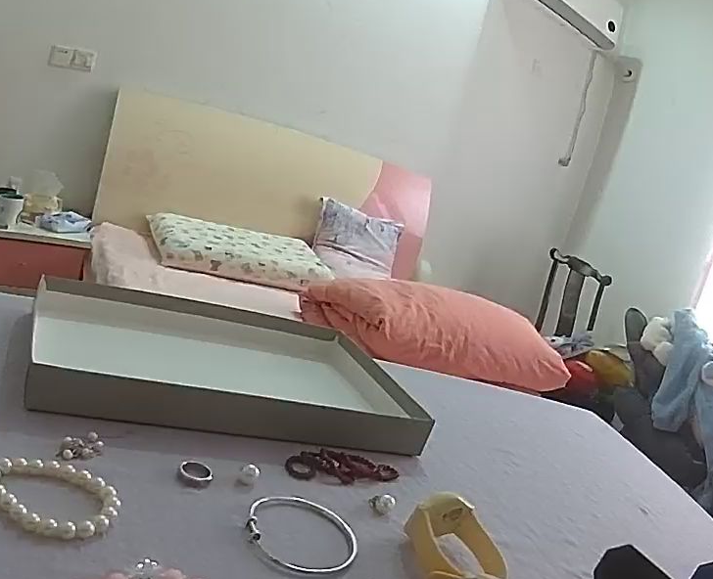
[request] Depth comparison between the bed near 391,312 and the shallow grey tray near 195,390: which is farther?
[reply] The bed is more distant.
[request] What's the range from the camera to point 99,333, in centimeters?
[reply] The camera is 51 centimeters from point 99,333.
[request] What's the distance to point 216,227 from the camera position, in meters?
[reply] Somewhere near 2.34 meters.
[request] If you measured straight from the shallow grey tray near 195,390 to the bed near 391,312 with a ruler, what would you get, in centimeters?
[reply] About 118 centimeters, straight-line.
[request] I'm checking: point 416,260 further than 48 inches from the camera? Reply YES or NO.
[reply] YES
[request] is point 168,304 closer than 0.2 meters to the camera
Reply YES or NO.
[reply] NO
